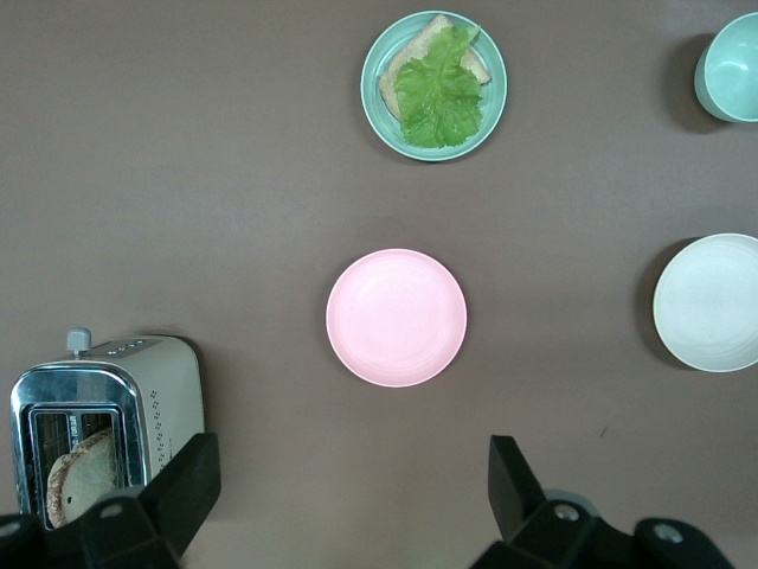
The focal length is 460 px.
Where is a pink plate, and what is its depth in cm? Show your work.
Position in the image: (394, 318)
Edge pixels: (326, 318), (467, 318)
Size in pixels = 467 - 326 = 141 px
Actual size ≈ 20.2 cm
Depth = focal length · actual size / size in pixels = 460 · 20.2 / 141 = 65.9 cm
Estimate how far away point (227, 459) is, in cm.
70.9
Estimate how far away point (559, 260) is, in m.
0.665
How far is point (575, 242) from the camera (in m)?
0.661
